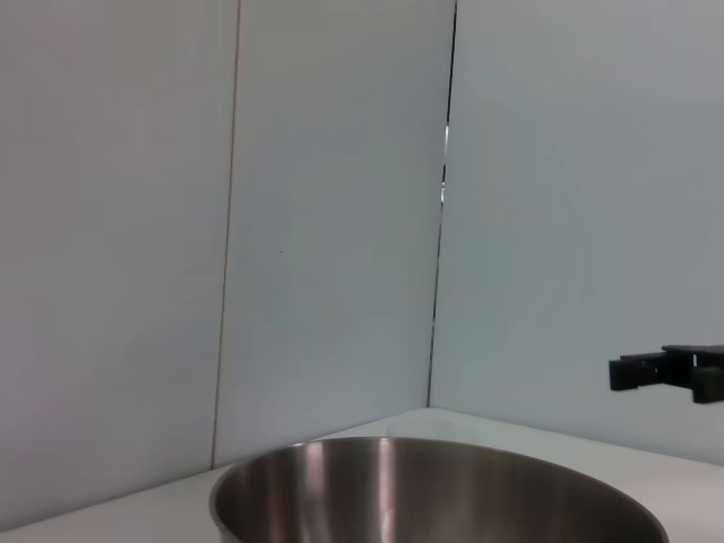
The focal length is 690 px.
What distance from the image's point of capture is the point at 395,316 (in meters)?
0.891

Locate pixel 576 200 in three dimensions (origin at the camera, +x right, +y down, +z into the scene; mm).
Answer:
(276, -92, 863)

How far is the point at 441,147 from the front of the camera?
95.1 centimetres

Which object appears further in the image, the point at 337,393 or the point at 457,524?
the point at 337,393

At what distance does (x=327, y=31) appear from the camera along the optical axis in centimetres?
73.8

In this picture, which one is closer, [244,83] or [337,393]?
[244,83]

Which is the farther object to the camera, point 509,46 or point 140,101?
point 509,46

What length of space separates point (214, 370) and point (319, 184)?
23.3 cm

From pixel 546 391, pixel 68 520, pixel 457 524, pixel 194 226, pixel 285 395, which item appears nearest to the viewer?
pixel 457 524

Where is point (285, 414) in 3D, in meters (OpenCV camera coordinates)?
(-0.073, 0.149, 0.733)

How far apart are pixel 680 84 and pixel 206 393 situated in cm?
62.6

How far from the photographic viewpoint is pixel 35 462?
0.510 metres

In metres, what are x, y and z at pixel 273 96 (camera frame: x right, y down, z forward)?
(-0.080, -0.175, 0.679)

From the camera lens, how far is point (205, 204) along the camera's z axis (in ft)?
2.032

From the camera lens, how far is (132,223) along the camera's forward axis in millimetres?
561

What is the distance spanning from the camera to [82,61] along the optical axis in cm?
51.4

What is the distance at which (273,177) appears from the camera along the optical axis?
688 millimetres

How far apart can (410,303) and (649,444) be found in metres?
0.332

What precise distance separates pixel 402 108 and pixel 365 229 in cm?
16.7

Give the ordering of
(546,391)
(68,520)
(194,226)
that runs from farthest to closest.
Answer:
1. (546,391)
2. (194,226)
3. (68,520)

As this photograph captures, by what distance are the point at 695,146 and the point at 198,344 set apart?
1.936ft

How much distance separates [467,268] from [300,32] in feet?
1.311

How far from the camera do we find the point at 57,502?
0.526 meters
